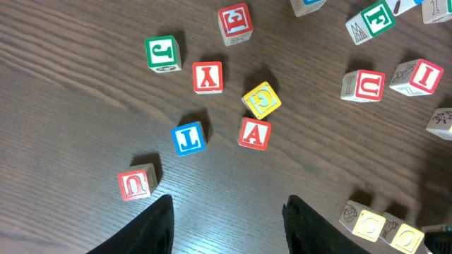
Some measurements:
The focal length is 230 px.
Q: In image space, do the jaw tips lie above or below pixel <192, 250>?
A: Above.
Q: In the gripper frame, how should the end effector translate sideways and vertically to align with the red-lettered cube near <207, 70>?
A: Left: 20 mm; up: 20 mm.
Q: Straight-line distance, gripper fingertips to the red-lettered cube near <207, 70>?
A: 169 mm.
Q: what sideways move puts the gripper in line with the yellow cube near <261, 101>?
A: Right: 36 mm.
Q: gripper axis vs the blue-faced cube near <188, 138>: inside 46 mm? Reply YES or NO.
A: NO.
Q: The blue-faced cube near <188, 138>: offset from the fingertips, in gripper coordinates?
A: Left: 40 mm; down: 44 mm; forward: 139 mm.
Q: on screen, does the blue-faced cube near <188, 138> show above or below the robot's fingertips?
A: Above.
